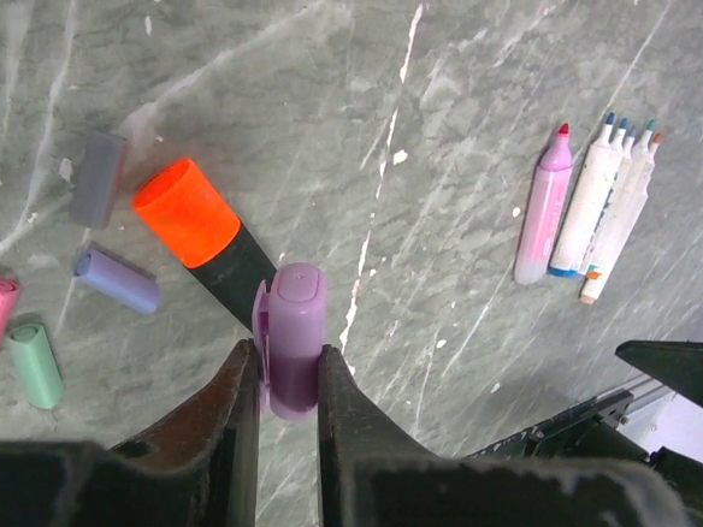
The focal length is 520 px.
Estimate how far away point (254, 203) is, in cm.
21.2
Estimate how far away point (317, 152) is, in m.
0.218
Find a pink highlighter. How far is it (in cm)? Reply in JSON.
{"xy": [549, 187], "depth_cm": 30.5}
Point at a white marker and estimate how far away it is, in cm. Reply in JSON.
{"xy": [596, 179], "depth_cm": 33.5}
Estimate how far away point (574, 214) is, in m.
0.347
